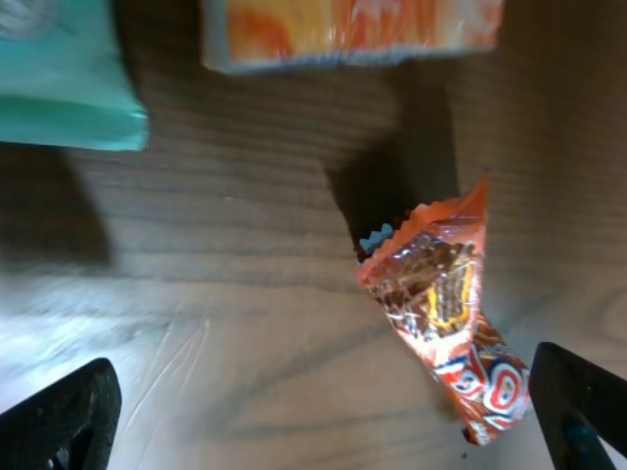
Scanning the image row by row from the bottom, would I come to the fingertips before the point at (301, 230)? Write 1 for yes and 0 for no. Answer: 1
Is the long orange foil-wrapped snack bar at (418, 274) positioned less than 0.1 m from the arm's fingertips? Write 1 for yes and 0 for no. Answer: 1
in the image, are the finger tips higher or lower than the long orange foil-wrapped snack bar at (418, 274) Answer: lower
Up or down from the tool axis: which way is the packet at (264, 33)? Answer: up
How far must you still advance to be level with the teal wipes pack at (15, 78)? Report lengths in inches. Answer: around 0.8 in
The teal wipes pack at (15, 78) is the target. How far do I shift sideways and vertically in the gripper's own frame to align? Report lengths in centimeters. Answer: 6.3 cm left, 6.4 cm up
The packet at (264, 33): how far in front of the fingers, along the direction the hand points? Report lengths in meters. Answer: around 0.023 m
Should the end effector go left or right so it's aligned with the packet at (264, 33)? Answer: left
